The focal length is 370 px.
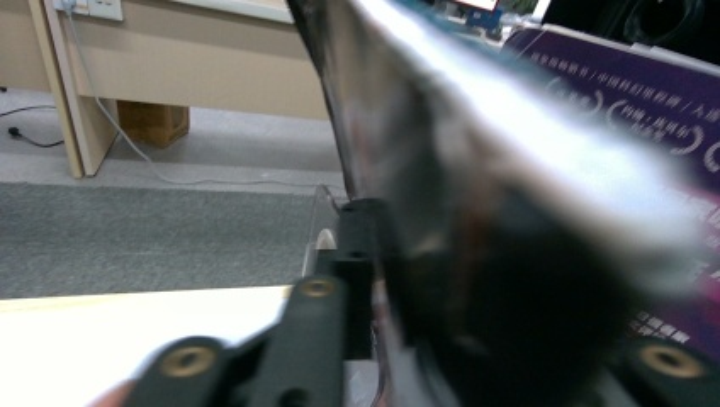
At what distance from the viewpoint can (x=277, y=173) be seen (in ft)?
5.692

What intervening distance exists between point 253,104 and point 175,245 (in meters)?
0.588

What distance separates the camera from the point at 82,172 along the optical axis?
137.4 cm

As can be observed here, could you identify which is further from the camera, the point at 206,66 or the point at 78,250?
the point at 206,66

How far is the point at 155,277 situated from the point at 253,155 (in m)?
0.852

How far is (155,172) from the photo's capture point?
1517 millimetres

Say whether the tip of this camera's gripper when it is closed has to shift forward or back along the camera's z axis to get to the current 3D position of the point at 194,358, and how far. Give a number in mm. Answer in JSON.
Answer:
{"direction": "back", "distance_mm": 55}

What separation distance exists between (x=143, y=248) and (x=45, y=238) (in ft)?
0.914

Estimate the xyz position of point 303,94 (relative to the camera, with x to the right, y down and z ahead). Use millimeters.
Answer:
(-219, -426, 1429)

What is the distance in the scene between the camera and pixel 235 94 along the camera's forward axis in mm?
1362

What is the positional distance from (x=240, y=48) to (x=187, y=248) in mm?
708

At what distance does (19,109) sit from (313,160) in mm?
1301

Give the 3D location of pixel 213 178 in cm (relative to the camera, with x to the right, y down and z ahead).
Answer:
(-62.9, -10.7, 158.0)

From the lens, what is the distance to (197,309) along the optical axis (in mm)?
317

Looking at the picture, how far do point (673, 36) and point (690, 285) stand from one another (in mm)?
1152

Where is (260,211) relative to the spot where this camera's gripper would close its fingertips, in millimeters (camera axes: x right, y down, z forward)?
(-407, 22, 1368)

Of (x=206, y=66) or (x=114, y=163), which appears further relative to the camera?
(x=114, y=163)

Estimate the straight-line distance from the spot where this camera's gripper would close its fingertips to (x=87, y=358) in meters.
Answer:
0.272

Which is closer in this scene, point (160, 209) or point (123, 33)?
point (123, 33)

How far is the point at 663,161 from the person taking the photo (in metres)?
0.173

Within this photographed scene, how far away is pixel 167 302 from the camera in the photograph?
315 mm

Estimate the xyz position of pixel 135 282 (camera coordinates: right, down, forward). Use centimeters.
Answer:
(-66.0, 23.1, 107.7)

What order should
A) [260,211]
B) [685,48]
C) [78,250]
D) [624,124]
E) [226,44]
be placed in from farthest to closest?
[260,211], [226,44], [78,250], [685,48], [624,124]

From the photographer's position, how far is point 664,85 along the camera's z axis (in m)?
0.165

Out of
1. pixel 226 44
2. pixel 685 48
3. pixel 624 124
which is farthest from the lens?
pixel 226 44

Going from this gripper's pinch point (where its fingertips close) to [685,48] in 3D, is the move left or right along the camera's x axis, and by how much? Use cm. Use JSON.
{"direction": "right", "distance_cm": 87.0}

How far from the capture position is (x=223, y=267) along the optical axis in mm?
1204
